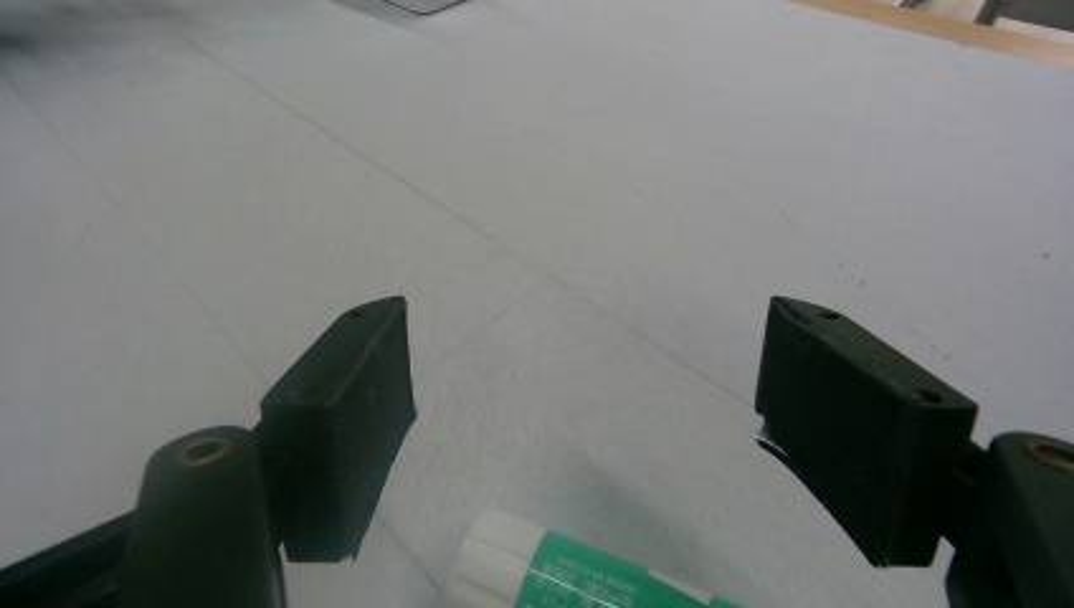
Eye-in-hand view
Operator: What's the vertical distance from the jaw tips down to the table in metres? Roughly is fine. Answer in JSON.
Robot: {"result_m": 0.05}
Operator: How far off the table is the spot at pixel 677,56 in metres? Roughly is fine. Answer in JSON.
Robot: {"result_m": 0.00}
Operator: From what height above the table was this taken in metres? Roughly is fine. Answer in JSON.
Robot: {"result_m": 0.14}
